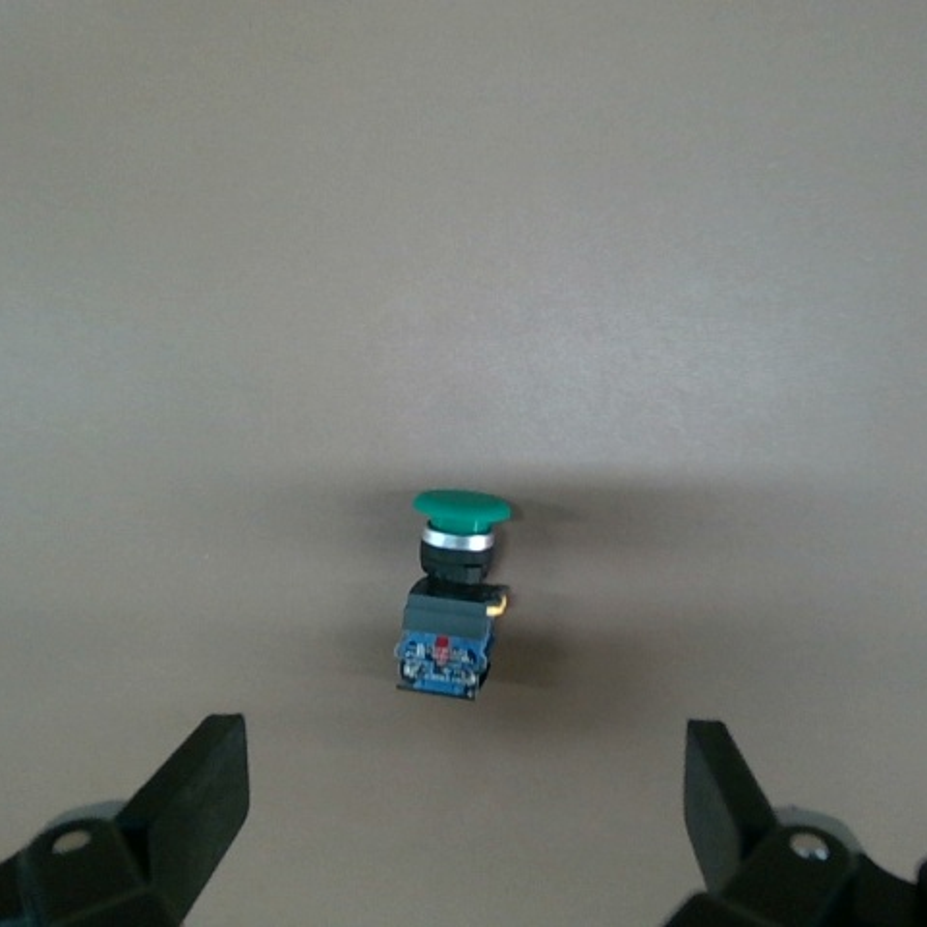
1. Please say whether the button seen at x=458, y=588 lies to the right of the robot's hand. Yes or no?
no
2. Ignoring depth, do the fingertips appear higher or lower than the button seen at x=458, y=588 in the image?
The fingertips are lower in the image.
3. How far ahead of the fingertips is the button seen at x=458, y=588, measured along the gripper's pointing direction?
The button seen at x=458, y=588: 5.5 inches.
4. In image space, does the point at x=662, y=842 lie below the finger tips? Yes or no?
Yes.
